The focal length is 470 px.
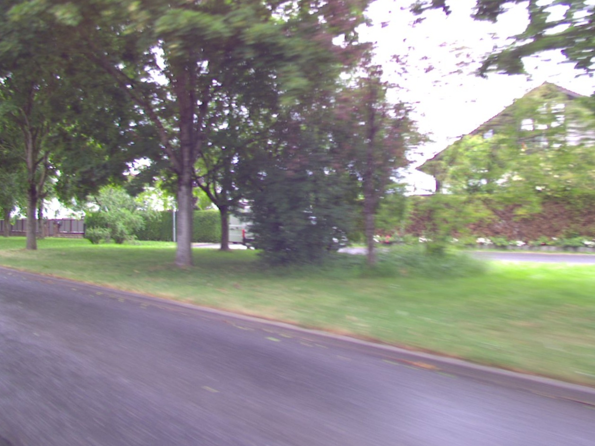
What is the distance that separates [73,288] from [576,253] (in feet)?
73.0

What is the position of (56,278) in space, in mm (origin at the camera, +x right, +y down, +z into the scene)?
(-5847, 1298, 11570)

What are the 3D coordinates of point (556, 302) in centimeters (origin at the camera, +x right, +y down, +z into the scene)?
(425, 126, 773)

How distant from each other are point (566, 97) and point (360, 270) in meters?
5.89

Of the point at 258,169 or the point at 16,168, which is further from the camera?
the point at 16,168

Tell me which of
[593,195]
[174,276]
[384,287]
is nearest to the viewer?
[384,287]

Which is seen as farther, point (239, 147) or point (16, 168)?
point (16, 168)

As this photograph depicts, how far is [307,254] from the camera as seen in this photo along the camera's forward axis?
37.7 feet

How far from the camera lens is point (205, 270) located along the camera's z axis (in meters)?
14.4

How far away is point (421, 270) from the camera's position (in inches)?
422

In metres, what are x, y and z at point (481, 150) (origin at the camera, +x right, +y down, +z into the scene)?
(4.78, -1.82, 12.12)

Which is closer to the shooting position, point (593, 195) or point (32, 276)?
point (32, 276)

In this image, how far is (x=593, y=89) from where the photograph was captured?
28.5ft

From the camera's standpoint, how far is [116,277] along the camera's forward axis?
12052 mm

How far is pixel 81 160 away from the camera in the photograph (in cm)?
1724

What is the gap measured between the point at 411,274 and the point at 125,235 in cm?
2310

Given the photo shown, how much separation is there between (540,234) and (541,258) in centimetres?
207

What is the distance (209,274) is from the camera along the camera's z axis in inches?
493

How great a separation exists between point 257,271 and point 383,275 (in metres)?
4.64

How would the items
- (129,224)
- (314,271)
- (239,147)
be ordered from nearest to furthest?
1. (314,271)
2. (239,147)
3. (129,224)

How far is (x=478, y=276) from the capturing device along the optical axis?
1112 cm

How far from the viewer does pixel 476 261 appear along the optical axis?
38.6 feet

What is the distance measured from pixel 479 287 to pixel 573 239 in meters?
16.8
